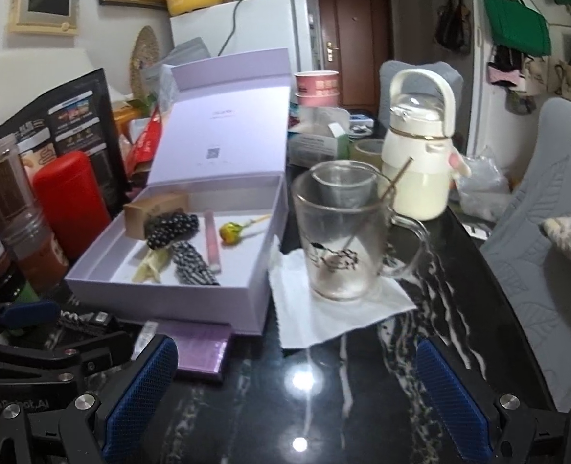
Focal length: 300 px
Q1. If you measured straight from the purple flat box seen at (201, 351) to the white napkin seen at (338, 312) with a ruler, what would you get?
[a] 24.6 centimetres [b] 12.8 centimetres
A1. b

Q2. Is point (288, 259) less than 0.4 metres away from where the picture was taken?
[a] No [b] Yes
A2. b

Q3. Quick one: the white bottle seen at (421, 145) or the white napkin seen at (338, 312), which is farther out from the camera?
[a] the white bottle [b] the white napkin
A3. a

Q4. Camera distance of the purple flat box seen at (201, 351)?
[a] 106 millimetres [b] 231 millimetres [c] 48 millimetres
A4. b

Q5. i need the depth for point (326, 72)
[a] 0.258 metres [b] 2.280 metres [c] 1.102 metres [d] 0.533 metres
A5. d

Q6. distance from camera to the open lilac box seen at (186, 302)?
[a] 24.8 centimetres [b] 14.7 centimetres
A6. a

